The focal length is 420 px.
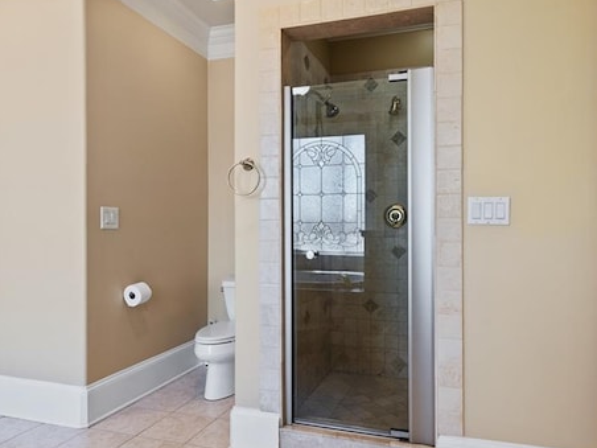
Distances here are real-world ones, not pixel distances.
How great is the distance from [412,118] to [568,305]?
38.2 inches

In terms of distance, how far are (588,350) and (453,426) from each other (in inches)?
23.3

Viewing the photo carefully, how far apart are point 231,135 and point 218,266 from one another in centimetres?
105

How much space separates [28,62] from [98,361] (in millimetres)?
1741

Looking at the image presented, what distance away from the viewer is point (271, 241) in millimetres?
1930

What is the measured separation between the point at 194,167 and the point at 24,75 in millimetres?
1148

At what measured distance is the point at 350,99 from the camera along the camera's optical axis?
198 cm

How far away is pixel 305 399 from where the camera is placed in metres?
2.02

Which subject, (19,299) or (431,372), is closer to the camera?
(431,372)

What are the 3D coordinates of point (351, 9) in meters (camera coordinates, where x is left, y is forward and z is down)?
(-0.23, 1.79, -0.92)

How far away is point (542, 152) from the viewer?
153cm

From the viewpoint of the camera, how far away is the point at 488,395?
1.59m

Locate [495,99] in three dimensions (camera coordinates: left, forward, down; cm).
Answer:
(-78, 159, -49)

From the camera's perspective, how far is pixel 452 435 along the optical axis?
162 centimetres

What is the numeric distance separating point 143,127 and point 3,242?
41.3 inches

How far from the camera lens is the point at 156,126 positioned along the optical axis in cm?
292

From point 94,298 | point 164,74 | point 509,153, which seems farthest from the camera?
point 164,74

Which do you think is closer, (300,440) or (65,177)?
(300,440)

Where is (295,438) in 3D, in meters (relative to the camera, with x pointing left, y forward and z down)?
(0.01, 1.86, 0.96)

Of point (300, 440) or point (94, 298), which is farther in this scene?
point (94, 298)

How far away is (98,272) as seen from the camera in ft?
8.02

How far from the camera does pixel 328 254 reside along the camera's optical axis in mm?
2062

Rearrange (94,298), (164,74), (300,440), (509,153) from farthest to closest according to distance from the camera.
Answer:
(164,74), (94,298), (300,440), (509,153)
